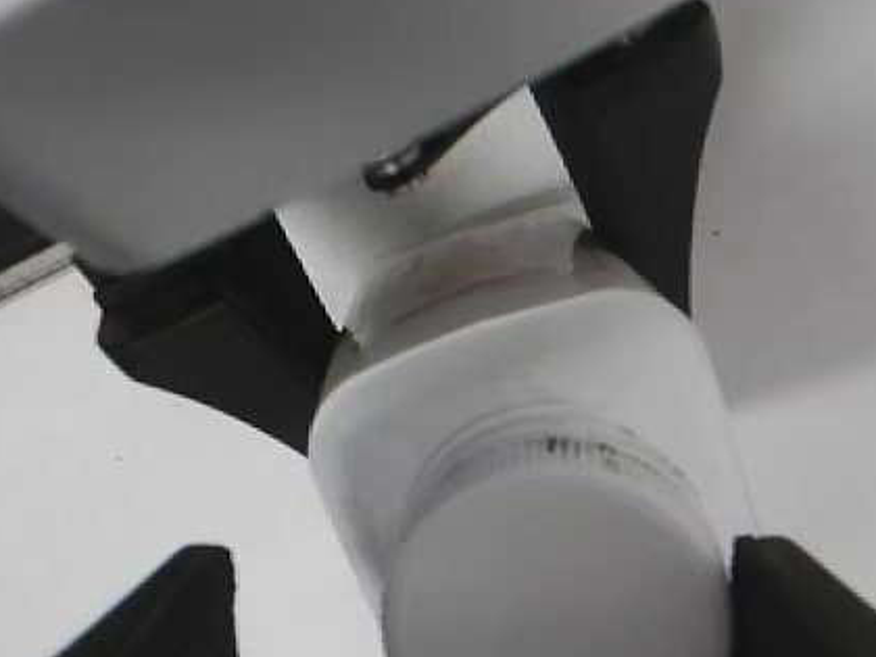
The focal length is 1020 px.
Please report the distance between the fingertips and the bottle. No need to be exact.
-> 2 cm
Quick one: fingertip distance to the round cap? No need to be exact.
-> 1 cm
